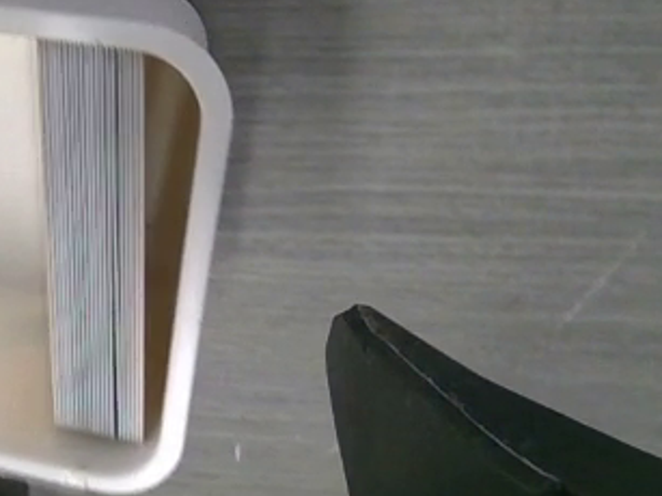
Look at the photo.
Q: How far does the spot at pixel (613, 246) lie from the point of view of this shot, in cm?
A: 23.3 cm
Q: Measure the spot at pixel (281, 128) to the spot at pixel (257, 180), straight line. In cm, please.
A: 1.4 cm
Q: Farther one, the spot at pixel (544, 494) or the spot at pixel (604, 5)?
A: the spot at pixel (604, 5)
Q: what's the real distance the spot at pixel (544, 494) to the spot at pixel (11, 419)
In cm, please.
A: 14.2 cm
